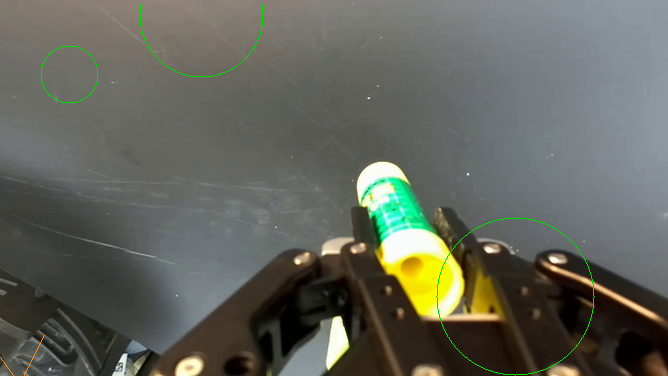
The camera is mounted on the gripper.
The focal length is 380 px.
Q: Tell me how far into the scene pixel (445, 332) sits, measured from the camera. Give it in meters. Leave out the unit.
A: 0.091
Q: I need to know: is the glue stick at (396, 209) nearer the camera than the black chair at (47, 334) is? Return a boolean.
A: True
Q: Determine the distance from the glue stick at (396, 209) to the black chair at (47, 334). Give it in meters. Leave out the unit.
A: 0.814
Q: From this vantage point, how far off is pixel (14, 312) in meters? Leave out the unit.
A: 0.641
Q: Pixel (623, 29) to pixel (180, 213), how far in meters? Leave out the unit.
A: 0.444
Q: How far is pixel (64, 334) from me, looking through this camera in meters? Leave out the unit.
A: 0.704
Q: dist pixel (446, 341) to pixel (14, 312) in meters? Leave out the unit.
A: 0.806
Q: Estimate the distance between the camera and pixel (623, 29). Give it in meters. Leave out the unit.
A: 0.296
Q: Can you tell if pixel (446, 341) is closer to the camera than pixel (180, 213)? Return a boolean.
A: True
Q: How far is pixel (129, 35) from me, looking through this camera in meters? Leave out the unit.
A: 0.340
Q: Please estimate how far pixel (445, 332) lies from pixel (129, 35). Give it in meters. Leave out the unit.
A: 0.367
